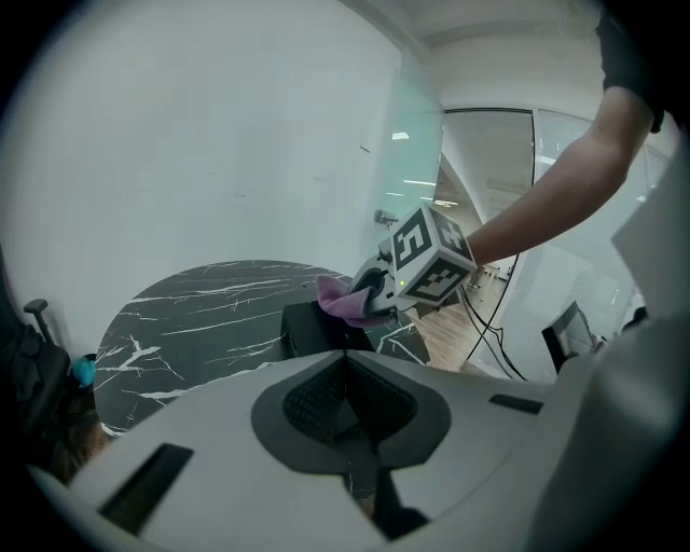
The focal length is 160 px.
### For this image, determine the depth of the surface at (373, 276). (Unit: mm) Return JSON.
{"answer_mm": 249}

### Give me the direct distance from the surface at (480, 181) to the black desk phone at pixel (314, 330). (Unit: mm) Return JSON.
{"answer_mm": 4359}

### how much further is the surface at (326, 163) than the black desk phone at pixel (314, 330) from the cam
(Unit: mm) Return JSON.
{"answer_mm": 500}

